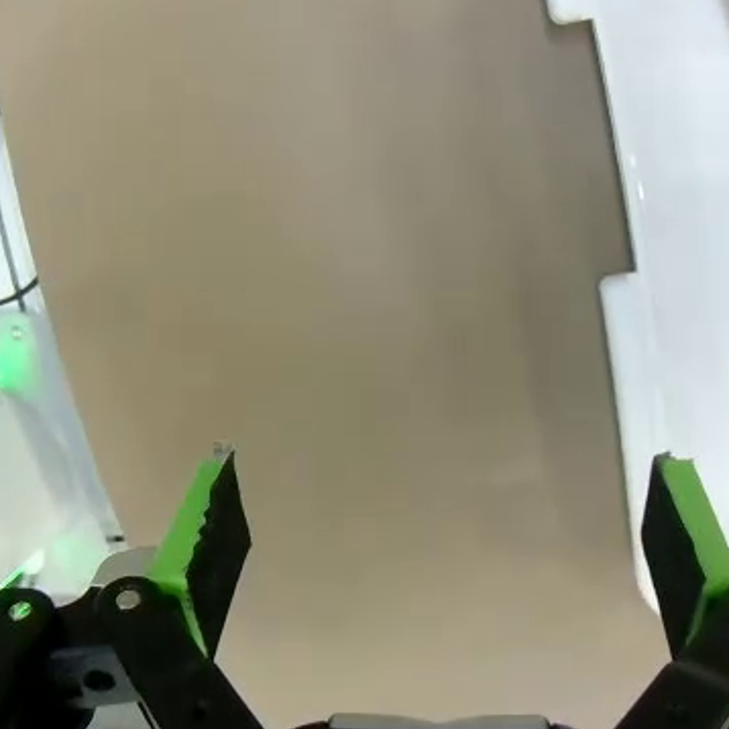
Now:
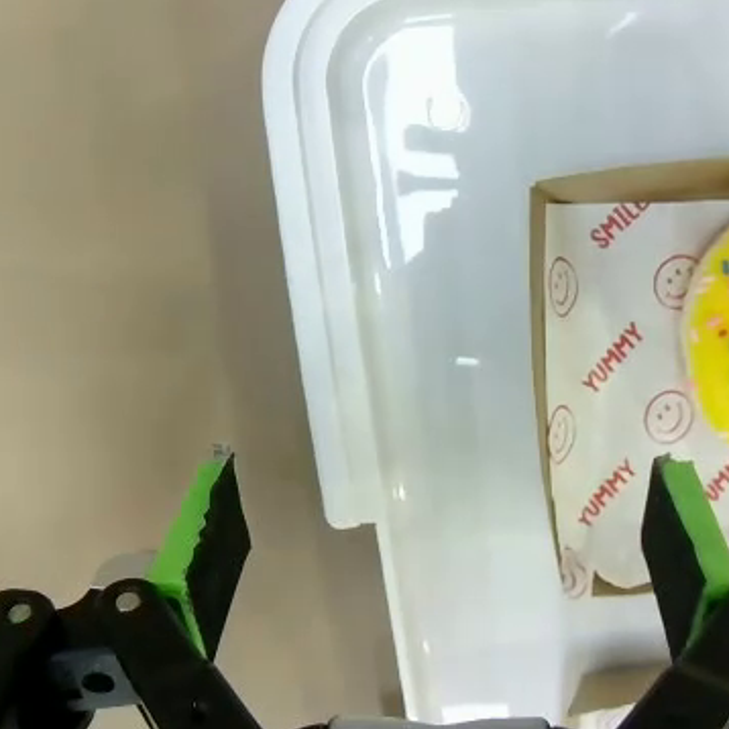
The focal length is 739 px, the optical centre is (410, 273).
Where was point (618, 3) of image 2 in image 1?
out of view
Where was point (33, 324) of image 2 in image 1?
out of view
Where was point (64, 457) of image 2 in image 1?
[272, 49]
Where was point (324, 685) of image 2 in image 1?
[537, 265]
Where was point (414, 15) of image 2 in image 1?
out of view
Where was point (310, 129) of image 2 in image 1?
out of view
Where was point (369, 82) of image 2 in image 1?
out of view
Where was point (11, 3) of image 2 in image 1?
out of view
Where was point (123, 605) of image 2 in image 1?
on the gripper
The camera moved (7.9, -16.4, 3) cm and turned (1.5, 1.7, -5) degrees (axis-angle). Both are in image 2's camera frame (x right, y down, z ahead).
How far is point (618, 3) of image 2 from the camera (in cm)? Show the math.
In image 1: out of view, so can't triangulate
Depth ≈ 20.4 cm
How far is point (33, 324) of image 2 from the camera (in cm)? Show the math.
In image 1: out of view, so can't triangulate
Depth ≈ 25.6 cm
